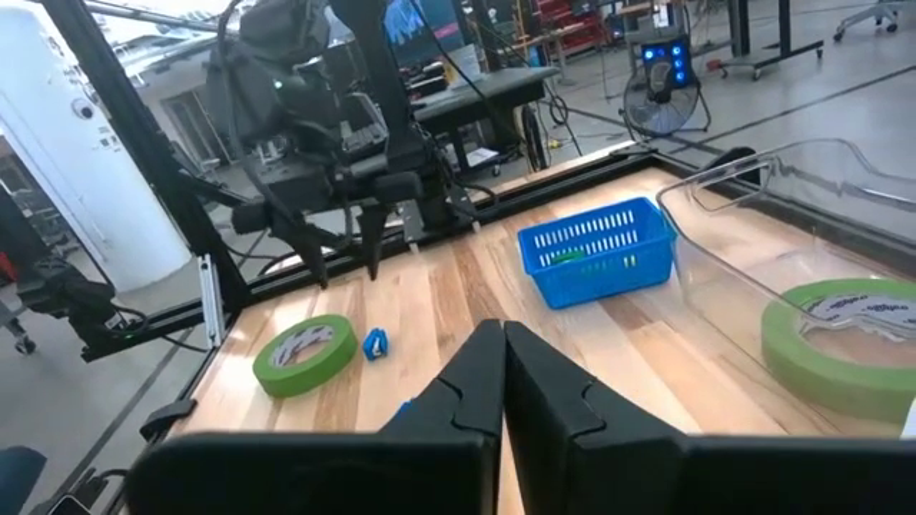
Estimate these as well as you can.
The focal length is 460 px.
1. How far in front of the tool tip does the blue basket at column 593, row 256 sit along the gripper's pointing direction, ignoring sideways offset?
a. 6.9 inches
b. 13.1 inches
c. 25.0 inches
b
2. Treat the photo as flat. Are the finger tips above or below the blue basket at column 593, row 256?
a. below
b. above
a
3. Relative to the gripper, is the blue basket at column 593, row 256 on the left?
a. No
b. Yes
a
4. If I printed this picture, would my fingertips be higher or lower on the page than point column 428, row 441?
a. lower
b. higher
b
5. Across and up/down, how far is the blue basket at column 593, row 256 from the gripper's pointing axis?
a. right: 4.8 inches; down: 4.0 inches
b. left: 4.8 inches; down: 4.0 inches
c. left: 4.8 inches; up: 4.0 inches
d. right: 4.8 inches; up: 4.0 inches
a
